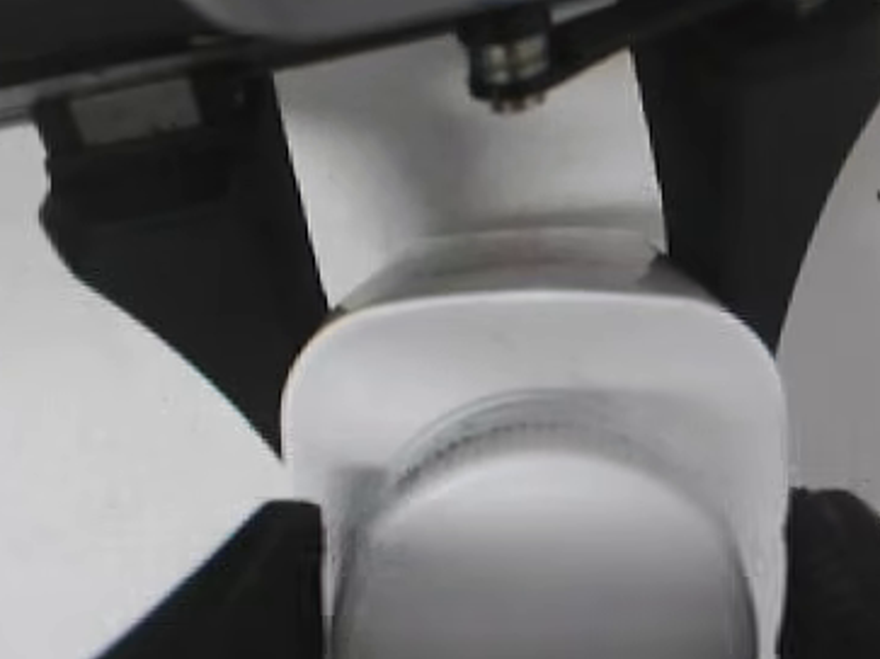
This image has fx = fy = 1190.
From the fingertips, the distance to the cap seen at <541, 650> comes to 1.6 cm.
